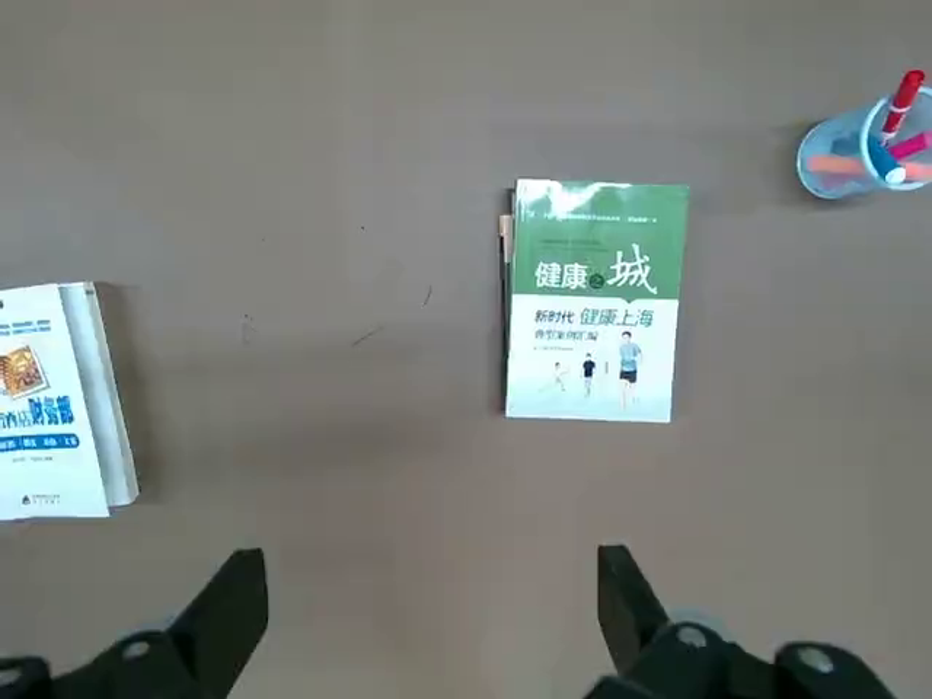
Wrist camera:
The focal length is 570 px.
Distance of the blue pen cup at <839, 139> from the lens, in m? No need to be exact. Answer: That's 0.55 meters.
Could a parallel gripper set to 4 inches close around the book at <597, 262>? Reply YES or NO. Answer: NO.
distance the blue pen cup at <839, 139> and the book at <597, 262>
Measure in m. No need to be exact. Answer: Somewhere around 0.26 meters.
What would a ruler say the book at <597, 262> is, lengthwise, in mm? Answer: Roughly 238 millimeters.
